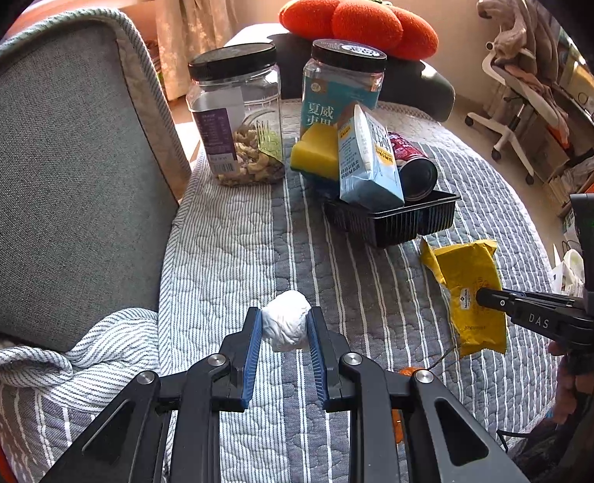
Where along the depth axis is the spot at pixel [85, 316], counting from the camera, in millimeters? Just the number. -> 90
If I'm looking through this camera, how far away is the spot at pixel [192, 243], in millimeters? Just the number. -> 222
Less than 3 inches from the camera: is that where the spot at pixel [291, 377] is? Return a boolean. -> False
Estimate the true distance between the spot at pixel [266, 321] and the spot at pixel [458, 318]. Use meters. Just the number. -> 0.204
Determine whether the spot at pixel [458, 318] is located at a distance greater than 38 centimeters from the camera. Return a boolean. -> False
